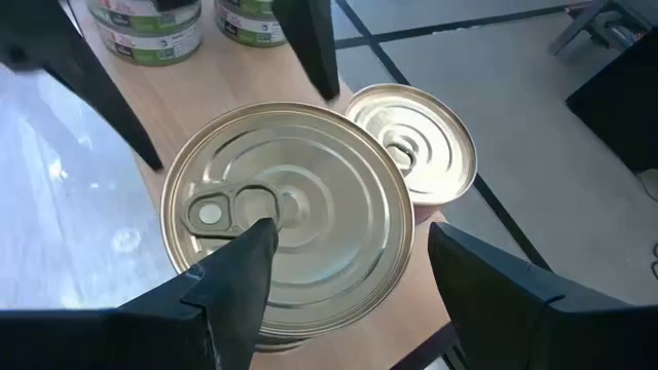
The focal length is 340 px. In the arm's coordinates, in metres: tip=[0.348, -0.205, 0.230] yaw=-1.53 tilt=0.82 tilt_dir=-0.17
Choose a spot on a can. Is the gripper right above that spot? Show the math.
Can: at (280, 162)
Where the gripper would land: (352, 247)
Error right in the picture ≈ -0.027 m
Error up in the picture ≈ 0.030 m
Picture right, in the arm's axes = (cos(yaw), sin(yaw)) = (cos(-1.53), sin(-1.53)) = (0.041, -0.999)
Picture up, in the arm's axes = (-sin(yaw), cos(yaw)) = (0.999, 0.041)
Move = error right · picture right + error up · picture up = -0.027 · (0.041, -0.999) + 0.030 · (0.999, 0.041) = (0.029, 0.028) m
Target = tip + move = (0.348, -0.205) + (0.029, 0.028) = (0.377, -0.177) m
Length of the move = √(0.029² + 0.028²) = 0.040 m
Lined up (within 0.02 m)? 0.040 ≥ 0.02, so no
